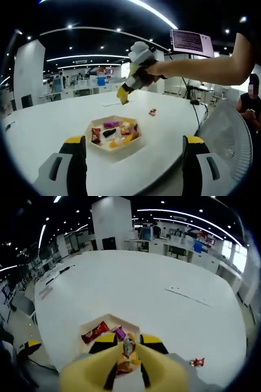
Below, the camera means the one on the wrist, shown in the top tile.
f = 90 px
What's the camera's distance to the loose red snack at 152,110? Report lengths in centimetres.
50 centimetres
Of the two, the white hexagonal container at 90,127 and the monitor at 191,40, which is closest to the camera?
the white hexagonal container
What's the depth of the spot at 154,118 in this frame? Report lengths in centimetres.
43 centimetres
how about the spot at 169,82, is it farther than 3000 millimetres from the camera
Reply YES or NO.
YES
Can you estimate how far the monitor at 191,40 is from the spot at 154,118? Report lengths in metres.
1.02 metres
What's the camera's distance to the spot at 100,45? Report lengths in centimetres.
338 centimetres
